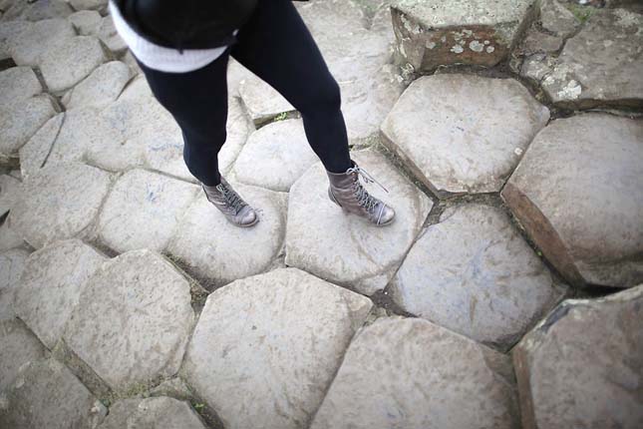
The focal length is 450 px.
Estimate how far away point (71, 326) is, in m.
1.38
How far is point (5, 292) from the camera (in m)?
1.55
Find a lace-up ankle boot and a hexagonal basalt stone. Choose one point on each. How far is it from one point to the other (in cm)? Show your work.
Lace-up ankle boot: pixel (358, 196), depth ~ 131.7 cm
Hexagonal basalt stone: pixel (475, 276), depth ~ 127.1 cm
Offset across the image ~ 40.0 cm
Depth offset = 131.7 - 127.1 = 4.6 cm
Distance = sqrt(offset across the image**2 + depth offset**2) = sqrt(40.0**2 + 4.6**2) = 40.3 cm
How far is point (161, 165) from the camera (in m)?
1.72
